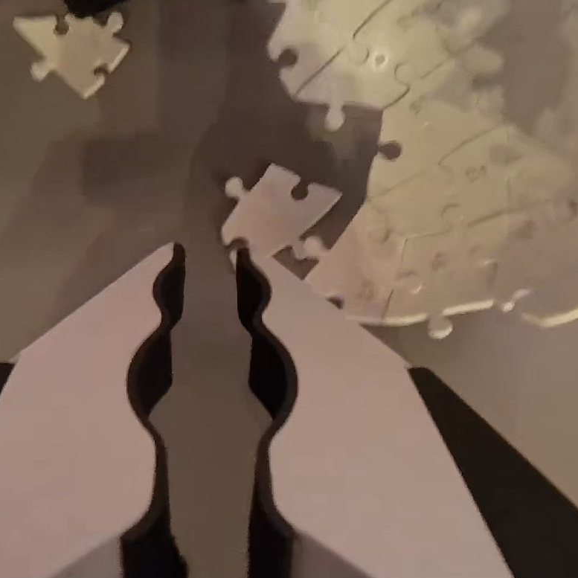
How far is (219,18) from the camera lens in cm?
21.2

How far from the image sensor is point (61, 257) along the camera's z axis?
196 mm

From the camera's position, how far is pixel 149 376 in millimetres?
98

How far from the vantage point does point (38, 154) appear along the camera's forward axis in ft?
0.66
